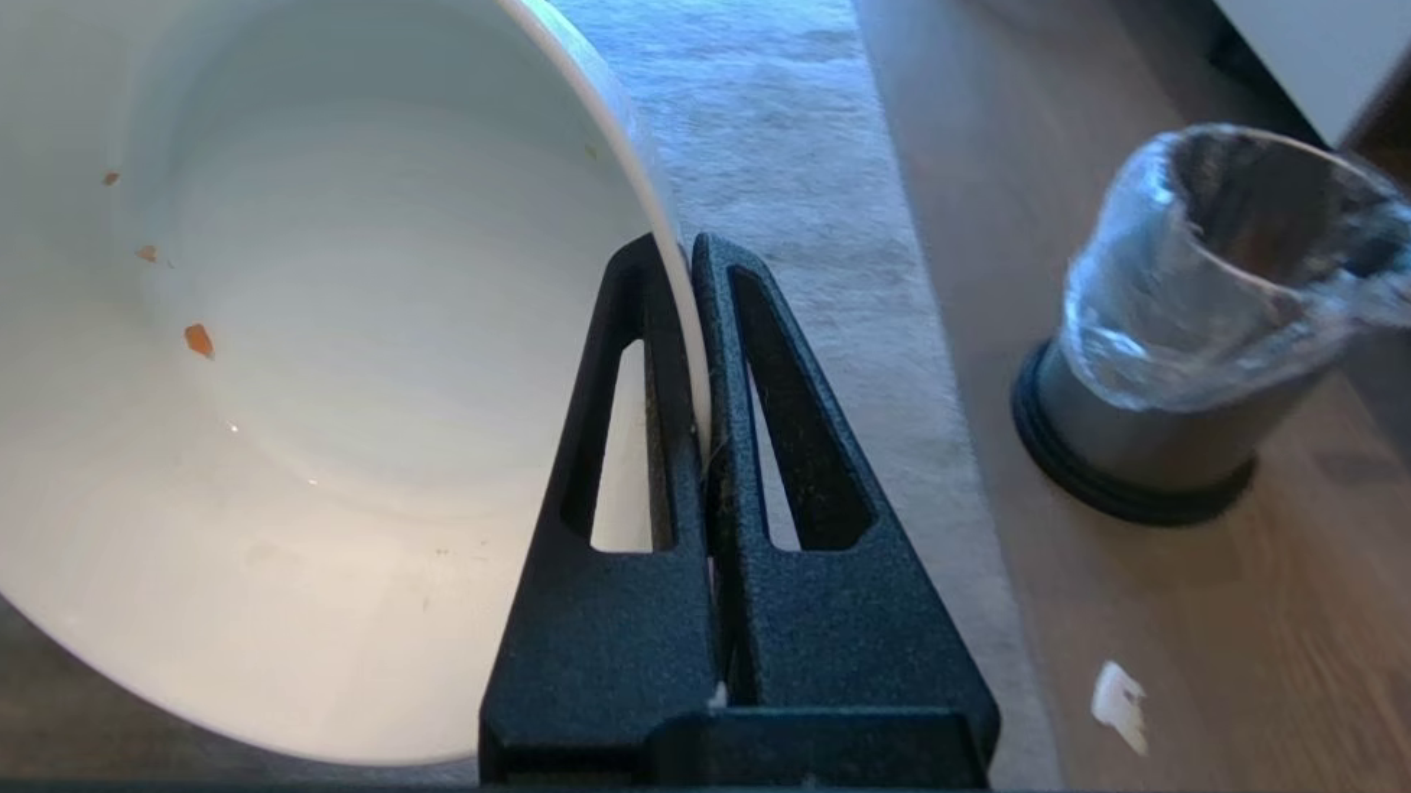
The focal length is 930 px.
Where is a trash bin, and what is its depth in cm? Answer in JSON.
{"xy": [1176, 272], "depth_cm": 70.4}
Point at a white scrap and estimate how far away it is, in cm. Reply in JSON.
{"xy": [1118, 698], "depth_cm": 77.6}
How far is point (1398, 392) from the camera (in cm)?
98.9
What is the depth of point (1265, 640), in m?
0.809
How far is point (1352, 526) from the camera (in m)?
0.880
